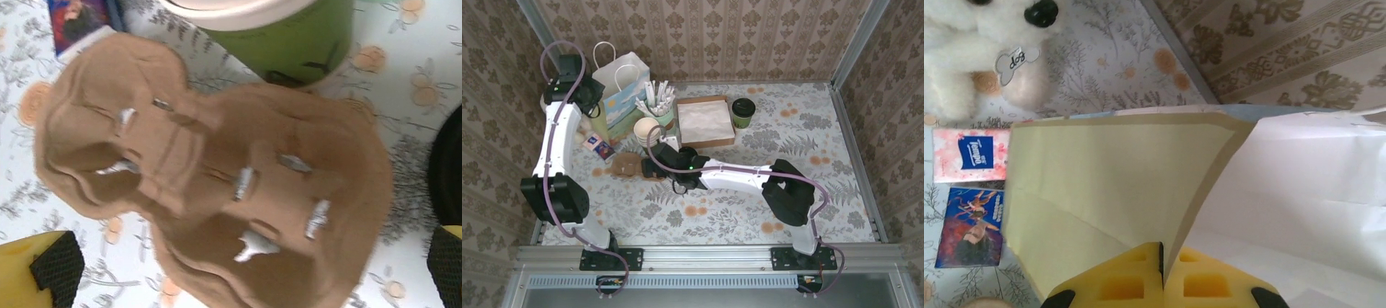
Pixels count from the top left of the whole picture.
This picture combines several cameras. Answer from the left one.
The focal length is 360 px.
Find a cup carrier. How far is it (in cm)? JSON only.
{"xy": [221, 183], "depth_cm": 20.2}
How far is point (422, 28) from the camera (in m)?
0.213
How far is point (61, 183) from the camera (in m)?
0.207
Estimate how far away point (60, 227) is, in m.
0.253
